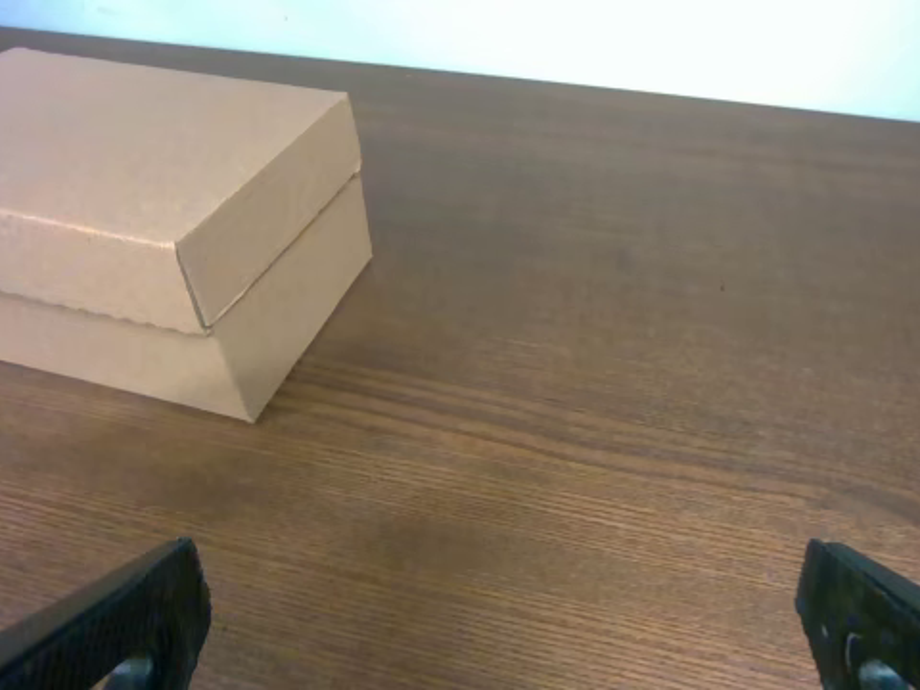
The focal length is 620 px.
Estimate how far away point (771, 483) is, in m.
0.268
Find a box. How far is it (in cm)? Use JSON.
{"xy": [137, 229], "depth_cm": 21.9}
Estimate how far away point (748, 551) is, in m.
0.246
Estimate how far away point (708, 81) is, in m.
0.550
